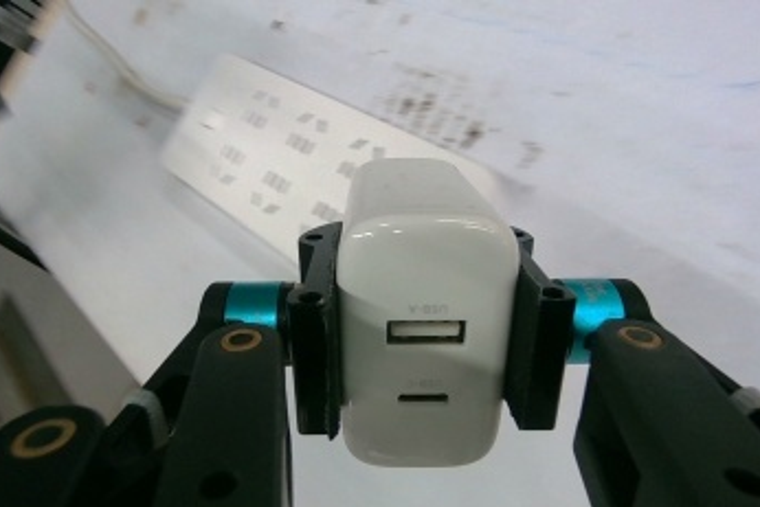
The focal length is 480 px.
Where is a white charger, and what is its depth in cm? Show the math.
Location: (427, 266)
Endpoints: (341, 304), (508, 325)
Size in pixels = sqrt((508 - 341)**2 + (325 - 304)**2) = 168 px
Actual size ~ 3.2 cm
Depth = focal length * actual size / size in pixels = 480 * 3.2 / 168 = 9.1 cm
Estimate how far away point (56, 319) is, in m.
1.559
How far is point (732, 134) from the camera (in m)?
0.198
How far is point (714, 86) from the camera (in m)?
0.206
